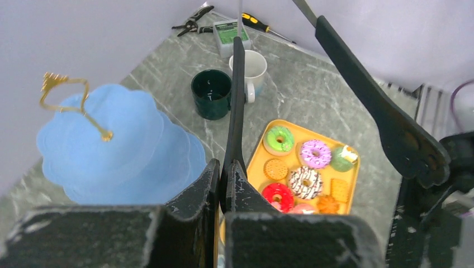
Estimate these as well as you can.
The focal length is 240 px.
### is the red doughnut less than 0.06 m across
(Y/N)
Y

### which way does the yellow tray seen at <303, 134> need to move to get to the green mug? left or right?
left

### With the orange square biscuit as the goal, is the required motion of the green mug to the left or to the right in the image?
right

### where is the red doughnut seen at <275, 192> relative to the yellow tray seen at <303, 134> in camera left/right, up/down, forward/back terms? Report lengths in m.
0.082 m to the left, 0.116 m down, 0.096 m back

